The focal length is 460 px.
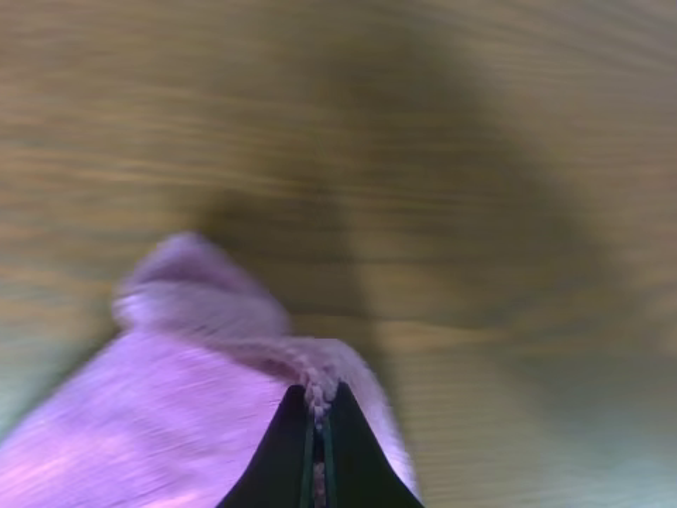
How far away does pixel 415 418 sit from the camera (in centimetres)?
24.4

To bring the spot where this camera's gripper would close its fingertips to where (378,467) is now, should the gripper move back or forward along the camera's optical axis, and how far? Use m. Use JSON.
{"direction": "back", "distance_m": 0.031}

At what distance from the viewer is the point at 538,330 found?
0.276 metres

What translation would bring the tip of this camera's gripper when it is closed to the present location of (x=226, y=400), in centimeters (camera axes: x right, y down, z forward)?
(-4.6, 3.3, 11.3)

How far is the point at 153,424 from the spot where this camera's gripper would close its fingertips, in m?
0.135

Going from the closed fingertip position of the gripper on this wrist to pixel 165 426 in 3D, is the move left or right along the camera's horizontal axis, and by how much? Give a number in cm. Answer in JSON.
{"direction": "left", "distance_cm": 7.1}

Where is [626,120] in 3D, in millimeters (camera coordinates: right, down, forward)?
(194, -90, 319)

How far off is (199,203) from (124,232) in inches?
1.45

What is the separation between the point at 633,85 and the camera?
1.064 feet

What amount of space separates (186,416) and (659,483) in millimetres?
289

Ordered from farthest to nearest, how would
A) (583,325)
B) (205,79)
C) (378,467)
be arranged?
(583,325) > (205,79) > (378,467)

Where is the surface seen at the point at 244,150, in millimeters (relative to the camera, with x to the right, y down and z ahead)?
(-48, -52, 229)

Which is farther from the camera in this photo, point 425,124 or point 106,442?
point 425,124

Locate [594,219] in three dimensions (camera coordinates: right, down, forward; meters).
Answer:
(0.162, -0.022, 0.299)

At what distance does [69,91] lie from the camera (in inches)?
8.05

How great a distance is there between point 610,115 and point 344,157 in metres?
0.194

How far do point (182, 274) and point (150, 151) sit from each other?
2.41 inches

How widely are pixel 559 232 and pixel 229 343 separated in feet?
0.688

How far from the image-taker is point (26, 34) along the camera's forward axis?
20.1 cm

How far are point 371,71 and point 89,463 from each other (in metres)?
0.240

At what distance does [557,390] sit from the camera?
0.276 metres

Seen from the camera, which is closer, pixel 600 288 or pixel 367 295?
pixel 367 295

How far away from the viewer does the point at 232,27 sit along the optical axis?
0.234 meters

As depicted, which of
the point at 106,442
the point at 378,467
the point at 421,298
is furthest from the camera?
the point at 421,298

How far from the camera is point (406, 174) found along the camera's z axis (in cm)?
25.8

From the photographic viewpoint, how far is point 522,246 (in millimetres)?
278

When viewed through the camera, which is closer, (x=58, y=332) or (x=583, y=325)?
(x=58, y=332)
